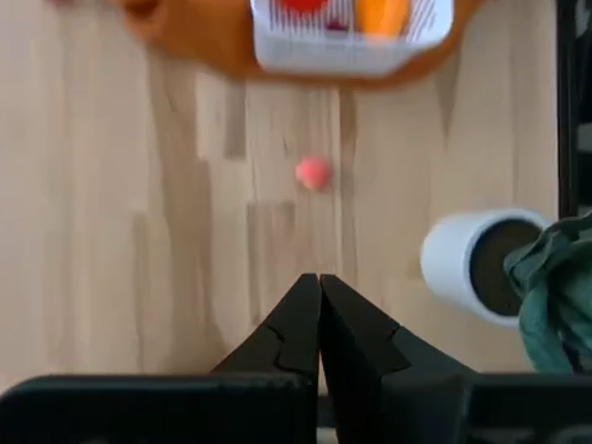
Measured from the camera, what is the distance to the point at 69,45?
34.5 centimetres

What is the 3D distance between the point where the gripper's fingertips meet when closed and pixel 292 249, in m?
0.26

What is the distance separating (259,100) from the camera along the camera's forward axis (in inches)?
14.55

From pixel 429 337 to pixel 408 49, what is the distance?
0.26 metres

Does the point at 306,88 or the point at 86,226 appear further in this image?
the point at 306,88

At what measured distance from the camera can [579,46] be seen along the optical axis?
0.42 m

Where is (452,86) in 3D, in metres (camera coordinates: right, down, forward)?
(0.154, -0.134, 0.397)

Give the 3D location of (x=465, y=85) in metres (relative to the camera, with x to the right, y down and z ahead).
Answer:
(0.169, -0.135, 0.399)

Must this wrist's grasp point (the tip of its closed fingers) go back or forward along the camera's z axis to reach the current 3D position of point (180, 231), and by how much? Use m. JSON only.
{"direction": "forward", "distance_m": 0.249}

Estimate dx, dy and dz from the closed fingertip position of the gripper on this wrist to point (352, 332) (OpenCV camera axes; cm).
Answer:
(0.2, 0.0, -3.7)

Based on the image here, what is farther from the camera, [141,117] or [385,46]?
[141,117]

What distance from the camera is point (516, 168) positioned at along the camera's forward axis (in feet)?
1.34

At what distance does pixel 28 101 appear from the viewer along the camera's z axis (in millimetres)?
340

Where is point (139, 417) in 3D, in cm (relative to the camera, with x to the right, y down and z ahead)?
(-1.4, 1.7, 3.5)

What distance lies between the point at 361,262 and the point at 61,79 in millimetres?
317

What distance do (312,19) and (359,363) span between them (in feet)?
1.15

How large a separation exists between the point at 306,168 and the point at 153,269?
0.540 ft

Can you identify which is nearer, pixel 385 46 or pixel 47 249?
pixel 385 46

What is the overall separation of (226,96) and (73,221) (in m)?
0.17

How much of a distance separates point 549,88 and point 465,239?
0.21 m

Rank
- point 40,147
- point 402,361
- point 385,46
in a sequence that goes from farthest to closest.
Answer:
point 40,147 > point 385,46 > point 402,361

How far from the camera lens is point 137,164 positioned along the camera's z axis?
1.159 ft

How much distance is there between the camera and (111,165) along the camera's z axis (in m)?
0.35

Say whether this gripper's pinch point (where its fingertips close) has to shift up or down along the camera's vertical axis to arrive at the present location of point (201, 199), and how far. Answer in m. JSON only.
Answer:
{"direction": "up", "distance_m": 0.041}

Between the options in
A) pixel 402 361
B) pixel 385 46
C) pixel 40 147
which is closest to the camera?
pixel 402 361

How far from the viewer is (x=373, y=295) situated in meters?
0.39

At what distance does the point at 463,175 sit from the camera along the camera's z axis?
0.40 metres
